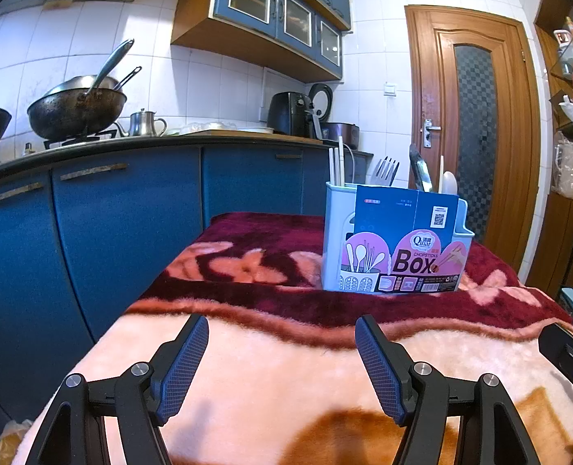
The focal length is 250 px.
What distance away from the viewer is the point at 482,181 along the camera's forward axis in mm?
1134

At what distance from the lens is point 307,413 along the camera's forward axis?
0.12 m

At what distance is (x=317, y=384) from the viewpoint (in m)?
0.15

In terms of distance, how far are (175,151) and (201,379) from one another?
537 millimetres

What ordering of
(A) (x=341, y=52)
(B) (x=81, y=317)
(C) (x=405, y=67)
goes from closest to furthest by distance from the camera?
(B) (x=81, y=317)
(C) (x=405, y=67)
(A) (x=341, y=52)

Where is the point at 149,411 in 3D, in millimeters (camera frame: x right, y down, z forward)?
(-41, 52, 52)

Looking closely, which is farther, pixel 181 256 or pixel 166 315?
pixel 181 256

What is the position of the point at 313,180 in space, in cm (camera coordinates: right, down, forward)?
(11.7, -22.4, 107.1)

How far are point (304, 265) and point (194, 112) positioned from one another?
3.484ft

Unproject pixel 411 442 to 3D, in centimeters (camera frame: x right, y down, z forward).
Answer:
(3.1, 5.1, 4.0)

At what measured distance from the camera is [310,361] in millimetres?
167

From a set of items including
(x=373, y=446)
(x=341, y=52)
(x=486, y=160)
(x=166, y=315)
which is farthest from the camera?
(x=341, y=52)

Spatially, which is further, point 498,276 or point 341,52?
point 341,52

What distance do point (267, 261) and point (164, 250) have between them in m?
0.36

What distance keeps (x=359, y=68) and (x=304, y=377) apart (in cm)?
182.8

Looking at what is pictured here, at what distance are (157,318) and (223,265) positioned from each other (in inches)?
5.31

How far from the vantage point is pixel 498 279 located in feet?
1.00

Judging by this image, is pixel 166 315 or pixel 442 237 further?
pixel 442 237

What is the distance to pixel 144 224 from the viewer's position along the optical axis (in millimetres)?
516

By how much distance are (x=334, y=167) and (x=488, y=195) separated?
1421 millimetres

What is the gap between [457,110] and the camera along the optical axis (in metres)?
1.11

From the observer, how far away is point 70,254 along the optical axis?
375 millimetres

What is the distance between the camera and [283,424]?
0.12m
